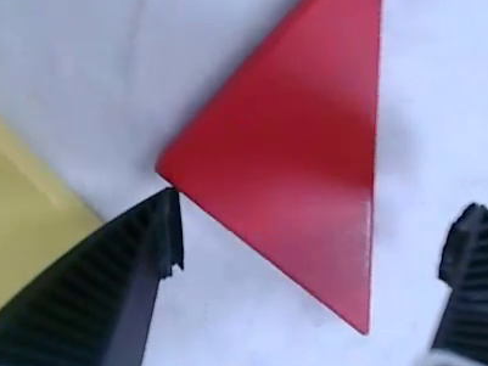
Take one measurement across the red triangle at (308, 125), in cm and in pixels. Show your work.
Real span ≈ 3.9 cm
Opposite edges: (193, 121), (375, 128)
Apparent span = sqrt((375 - 193)^2 + (128 - 121)^2) = 182 px
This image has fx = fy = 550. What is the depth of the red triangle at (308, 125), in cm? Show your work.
Depth = focal length * real span / apparent span = 550 * 3.9 / 182 = 11.8 cm
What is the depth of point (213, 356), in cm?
14.5
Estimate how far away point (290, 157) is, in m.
0.120
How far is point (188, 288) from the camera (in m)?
0.139
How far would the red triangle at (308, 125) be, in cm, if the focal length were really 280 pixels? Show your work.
Depth = focal length * real span / apparent span = 280 * 3.9 / 182 = 6.0 cm
